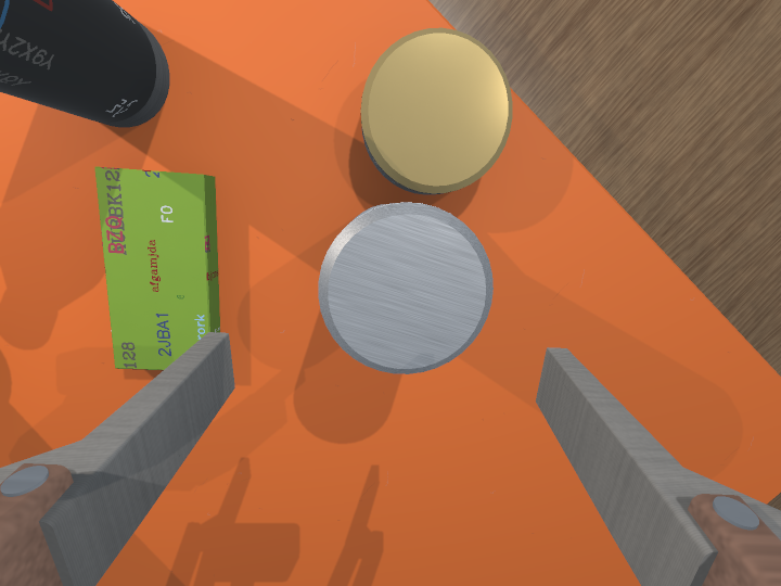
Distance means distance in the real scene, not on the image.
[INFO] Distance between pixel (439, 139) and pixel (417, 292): 11.2 centimeters
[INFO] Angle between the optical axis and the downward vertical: 13°
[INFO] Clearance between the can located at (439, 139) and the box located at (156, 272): 9.7 centimeters
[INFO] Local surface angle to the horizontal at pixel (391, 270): 0°
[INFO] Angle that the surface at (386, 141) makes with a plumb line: 90°
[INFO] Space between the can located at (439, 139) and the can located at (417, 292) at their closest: 0.9 centimeters
